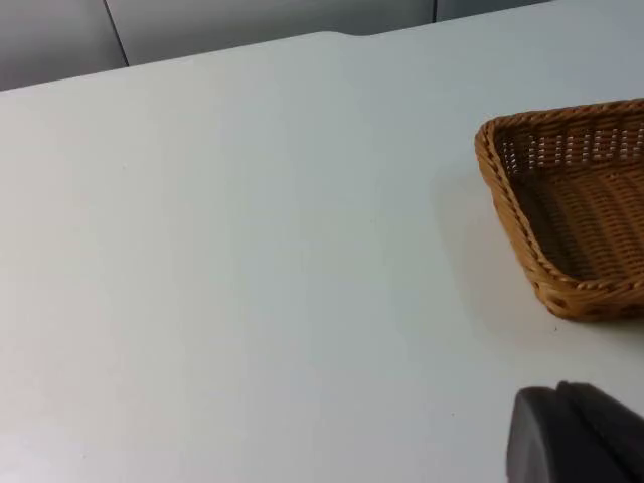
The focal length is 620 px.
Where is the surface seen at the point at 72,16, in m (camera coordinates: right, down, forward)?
(-0.308, -0.287, 0.757)

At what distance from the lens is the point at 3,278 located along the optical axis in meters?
0.533

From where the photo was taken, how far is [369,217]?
1.787ft

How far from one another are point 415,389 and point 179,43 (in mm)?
576

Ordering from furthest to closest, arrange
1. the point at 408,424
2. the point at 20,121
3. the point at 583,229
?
the point at 20,121
the point at 583,229
the point at 408,424

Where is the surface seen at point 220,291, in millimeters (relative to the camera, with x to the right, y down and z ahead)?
(-85, 31, 500)

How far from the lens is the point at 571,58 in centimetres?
67.4

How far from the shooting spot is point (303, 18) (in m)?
0.794

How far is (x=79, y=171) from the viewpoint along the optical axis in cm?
62.2

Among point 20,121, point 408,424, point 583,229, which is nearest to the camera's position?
point 408,424

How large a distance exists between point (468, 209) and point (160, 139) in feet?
1.069

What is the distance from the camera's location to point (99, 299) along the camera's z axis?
19.94 inches

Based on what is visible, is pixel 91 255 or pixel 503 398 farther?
pixel 91 255

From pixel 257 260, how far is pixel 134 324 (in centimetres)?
11.0

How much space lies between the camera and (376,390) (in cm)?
42.8

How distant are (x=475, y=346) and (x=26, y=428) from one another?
12.64 inches

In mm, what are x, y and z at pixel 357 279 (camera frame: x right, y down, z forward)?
(26, 21, 497)

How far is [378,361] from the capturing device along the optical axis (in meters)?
0.443

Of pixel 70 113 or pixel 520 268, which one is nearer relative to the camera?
pixel 520 268

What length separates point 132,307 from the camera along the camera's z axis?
498 mm

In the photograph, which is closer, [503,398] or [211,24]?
[503,398]

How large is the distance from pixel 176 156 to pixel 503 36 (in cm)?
39.8

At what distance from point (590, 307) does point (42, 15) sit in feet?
2.285
